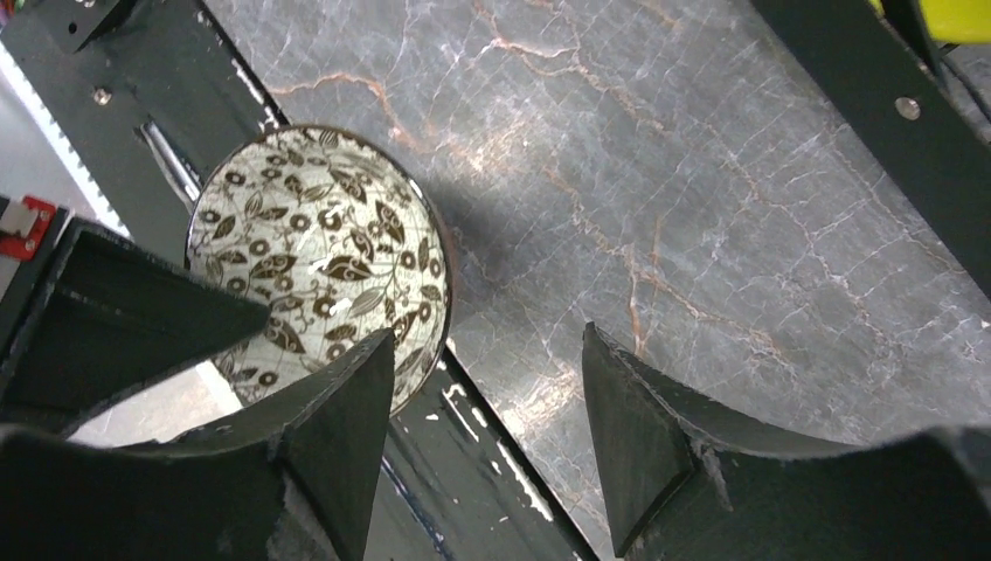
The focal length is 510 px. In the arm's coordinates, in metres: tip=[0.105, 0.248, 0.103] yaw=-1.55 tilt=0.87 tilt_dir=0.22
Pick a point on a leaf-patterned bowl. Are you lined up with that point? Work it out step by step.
Leaf-patterned bowl: pixel (318, 239)
Spot straight below the gripper: (536, 308)
Offset right in the image ≈ -0.093 m
Offset up in the image ≈ 0.033 m
Image right, in the arm's axes = (cos(yaw), sin(yaw)) = (cos(-1.55), sin(-1.55)) = (0.021, -1.000)
Image up, in the arm's axes = (-sin(yaw), cos(yaw)) = (1.000, 0.021)
Move = offset right · image right + offset up · image up = -0.093 · (0.021, -1.000) + 0.033 · (1.000, 0.021) = (0.031, 0.094) m
New position = tip + move = (0.105, 0.248) + (0.031, 0.094) = (0.136, 0.342) m
Distance to move = √(0.031² + 0.094²) = 0.099 m
Lined up (within 0.02 m)? 0.099 ≥ 0.02, so no
